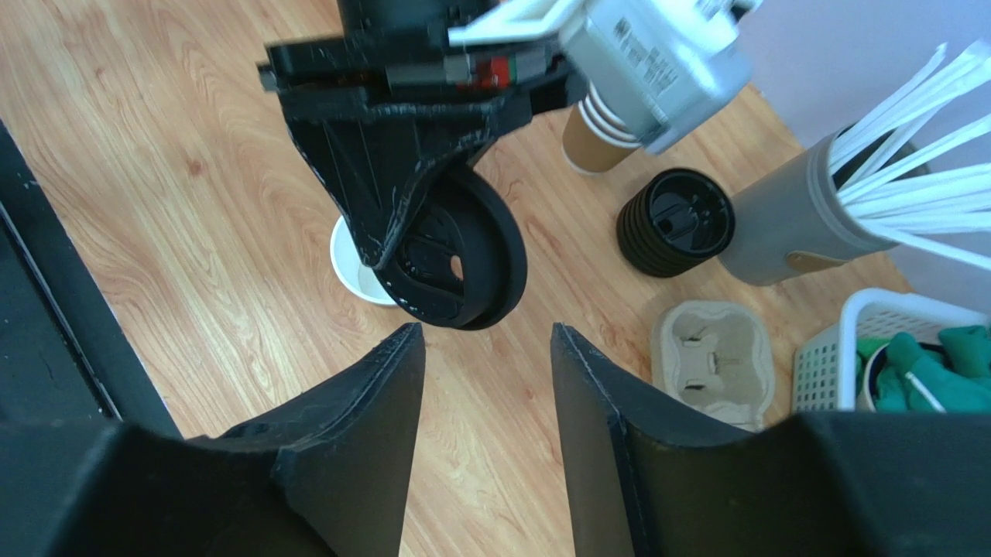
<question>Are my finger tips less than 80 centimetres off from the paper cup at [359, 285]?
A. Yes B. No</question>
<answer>A.</answer>
